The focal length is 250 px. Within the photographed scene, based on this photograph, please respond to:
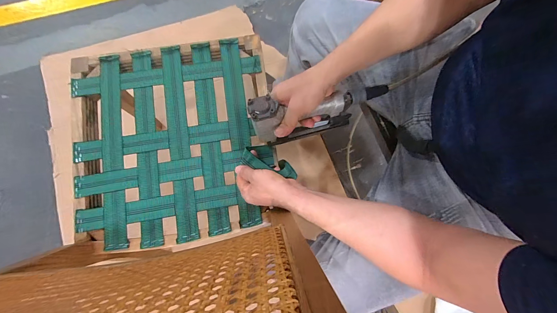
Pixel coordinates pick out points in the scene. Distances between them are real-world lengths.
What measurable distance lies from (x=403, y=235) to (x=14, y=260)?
1.212 m

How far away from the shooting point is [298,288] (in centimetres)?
16.5

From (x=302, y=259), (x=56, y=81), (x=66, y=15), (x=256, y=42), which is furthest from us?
(x=66, y=15)

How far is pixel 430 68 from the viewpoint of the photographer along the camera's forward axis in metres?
0.438

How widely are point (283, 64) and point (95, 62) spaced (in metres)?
0.689

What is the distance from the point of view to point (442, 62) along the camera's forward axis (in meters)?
0.429

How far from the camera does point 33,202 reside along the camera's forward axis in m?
0.937

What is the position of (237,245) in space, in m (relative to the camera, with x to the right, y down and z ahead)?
(-0.048, 0.104, 0.292)

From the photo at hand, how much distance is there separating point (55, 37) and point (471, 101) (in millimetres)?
1558

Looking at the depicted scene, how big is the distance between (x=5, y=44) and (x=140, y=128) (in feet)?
3.530

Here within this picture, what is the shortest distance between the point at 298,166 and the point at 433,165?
0.586 meters

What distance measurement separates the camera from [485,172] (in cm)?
27.9

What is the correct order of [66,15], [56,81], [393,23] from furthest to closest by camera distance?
[66,15] → [56,81] → [393,23]

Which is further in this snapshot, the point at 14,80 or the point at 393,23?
the point at 14,80

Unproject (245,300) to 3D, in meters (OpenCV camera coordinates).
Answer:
(-0.021, 0.092, 0.161)

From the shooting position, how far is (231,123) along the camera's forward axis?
568 mm

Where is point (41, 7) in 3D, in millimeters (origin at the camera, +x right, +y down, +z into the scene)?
(-1049, -661, 1109)

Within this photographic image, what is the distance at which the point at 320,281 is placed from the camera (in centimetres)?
17.2

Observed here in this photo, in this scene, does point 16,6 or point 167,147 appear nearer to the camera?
point 167,147

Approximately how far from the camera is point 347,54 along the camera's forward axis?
1.261 feet

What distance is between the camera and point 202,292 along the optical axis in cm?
18.6

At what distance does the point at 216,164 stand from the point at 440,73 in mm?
455

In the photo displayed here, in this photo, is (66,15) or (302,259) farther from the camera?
(66,15)
